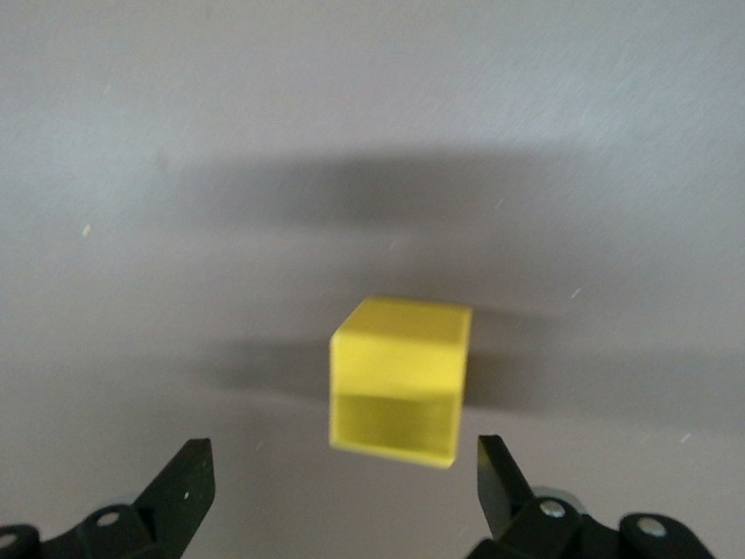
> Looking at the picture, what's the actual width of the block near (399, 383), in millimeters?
52 mm
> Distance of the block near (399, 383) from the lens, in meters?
0.173 m
